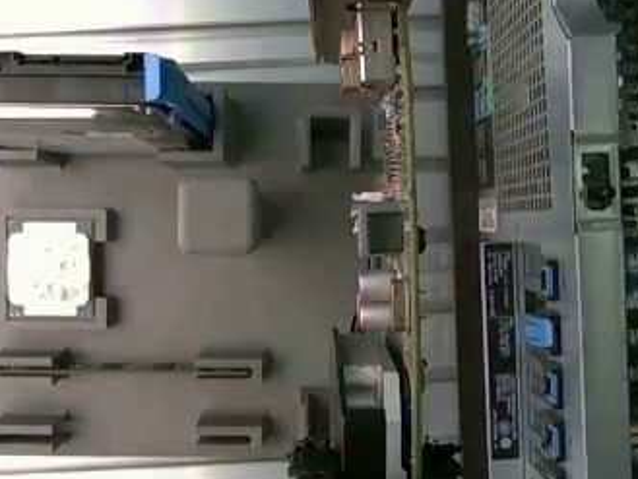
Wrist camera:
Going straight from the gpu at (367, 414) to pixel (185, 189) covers 6.5 inches.
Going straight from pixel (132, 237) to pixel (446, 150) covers 7.1 inches.
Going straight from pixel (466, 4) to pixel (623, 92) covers 3.8 inches.
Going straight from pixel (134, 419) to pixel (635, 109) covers 12.7 inches.
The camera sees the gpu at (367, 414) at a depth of 5.5 inches.
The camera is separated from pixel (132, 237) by 16.7 inches.
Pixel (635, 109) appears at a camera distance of 16.1 inches.
